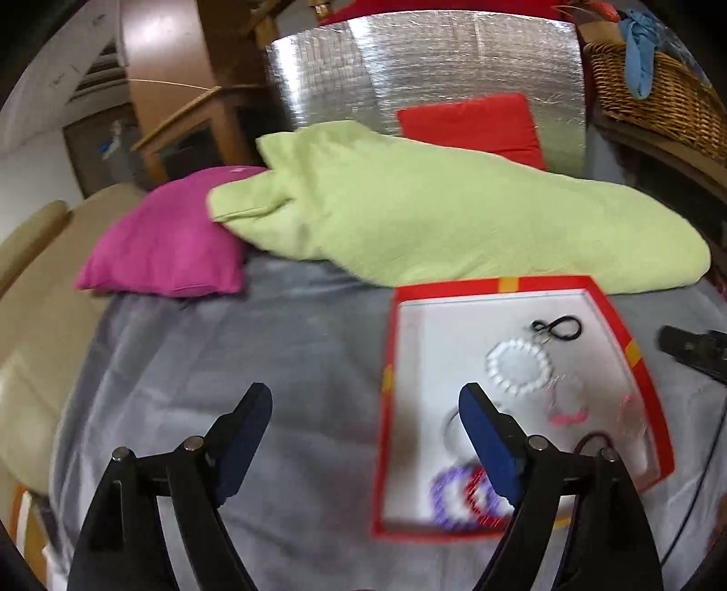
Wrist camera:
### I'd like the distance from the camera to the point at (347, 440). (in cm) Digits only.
24

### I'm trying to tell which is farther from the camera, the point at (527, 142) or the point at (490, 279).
point at (527, 142)

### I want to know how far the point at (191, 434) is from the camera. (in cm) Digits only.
26

